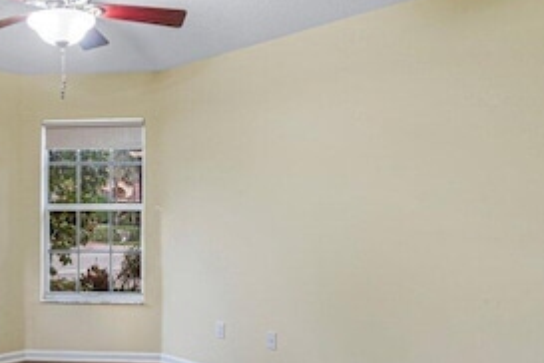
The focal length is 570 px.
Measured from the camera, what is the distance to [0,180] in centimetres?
439

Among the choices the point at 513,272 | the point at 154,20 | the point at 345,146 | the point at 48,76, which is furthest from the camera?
the point at 48,76

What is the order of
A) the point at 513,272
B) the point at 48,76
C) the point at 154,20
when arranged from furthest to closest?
the point at 48,76, the point at 513,272, the point at 154,20

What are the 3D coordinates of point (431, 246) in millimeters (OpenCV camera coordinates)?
(841, 370, 3493)

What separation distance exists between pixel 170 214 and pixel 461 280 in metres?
2.26

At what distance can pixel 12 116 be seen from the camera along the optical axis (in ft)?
14.7

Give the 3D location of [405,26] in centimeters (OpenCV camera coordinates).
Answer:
(71, -87, 363)

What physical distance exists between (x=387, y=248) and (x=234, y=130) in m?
1.43

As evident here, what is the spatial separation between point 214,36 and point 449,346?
7.82 feet

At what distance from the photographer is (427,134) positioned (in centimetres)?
355

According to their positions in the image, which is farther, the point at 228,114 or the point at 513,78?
the point at 228,114

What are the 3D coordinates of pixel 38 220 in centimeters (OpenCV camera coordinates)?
(-198, 32, 457)

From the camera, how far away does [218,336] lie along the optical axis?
14.4ft

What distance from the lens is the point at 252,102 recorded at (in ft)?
14.1

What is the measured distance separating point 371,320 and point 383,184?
0.82 m

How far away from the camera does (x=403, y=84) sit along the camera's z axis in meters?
3.64

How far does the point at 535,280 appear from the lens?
125 inches

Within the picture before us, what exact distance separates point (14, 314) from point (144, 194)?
1.51 metres

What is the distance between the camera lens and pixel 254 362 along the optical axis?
4.19 m

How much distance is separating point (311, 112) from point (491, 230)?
1.31m

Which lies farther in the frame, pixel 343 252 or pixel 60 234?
pixel 60 234

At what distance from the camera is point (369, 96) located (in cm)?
376

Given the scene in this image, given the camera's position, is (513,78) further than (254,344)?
No
